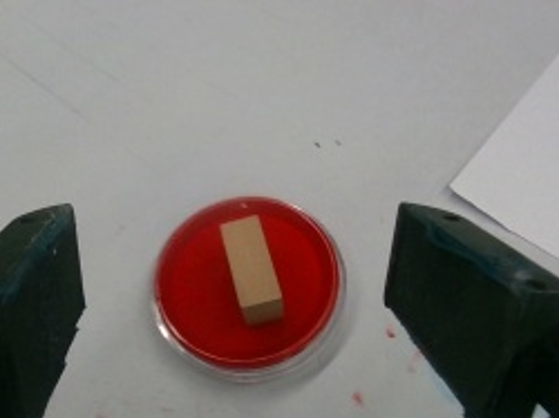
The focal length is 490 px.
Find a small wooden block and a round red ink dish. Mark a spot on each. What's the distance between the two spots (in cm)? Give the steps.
Small wooden block: pixel (244, 240), depth ≈ 17.9 cm
Round red ink dish: pixel (247, 352), depth ≈ 18.5 cm
Difference across the image ≈ 4.2 cm
Depth difference = 18.5 − 17.9 = 0.6 cm
Distance = √(difference across the image² + depth difference²) = √(4.2² + 0.6²) = 4.2 cm
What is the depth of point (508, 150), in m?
0.217
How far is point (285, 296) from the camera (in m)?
0.193
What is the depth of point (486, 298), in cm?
8.1
